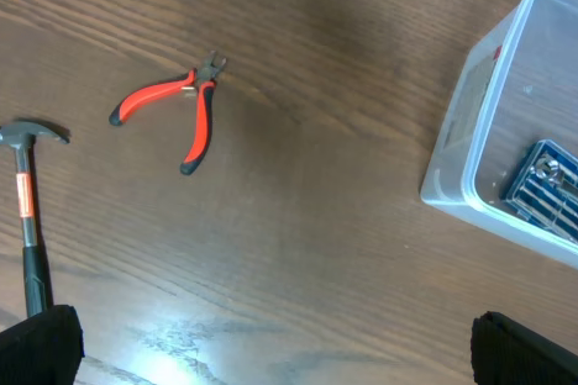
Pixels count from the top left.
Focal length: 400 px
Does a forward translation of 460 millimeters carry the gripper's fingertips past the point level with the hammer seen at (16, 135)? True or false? True
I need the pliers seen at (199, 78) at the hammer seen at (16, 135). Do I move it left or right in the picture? Left
